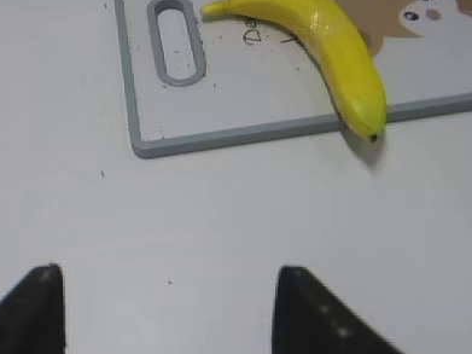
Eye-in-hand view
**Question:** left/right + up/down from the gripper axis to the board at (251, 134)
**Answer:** 2.5 in right, 2.6 in down

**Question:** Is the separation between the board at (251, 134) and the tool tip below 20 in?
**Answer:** yes

